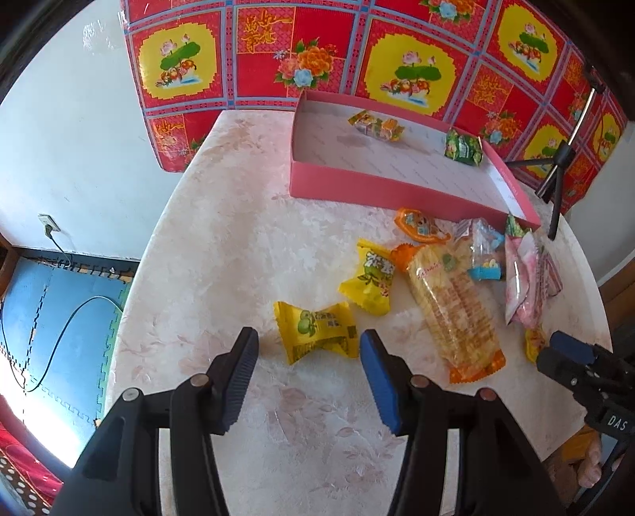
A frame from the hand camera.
Pixel 321,76 has a depth from the camera of 22 cm.
In this photo, of pixel 478,350 and pixel 196,87, the more distant one is pixel 196,87.
From the lens, pixel 308,74 is about 22 cm away.
The depth of pixel 135,121 is 25 cm.
Relative to the camera, pixel 147,108 is deeper than pixel 376,248 by 9 cm.
The real-world distance between pixel 196,87 and pixel 376,248 is approximately 30 cm.
Measured in 3D, the distance from pixel 321,76 to pixel 478,350 is 31 cm.
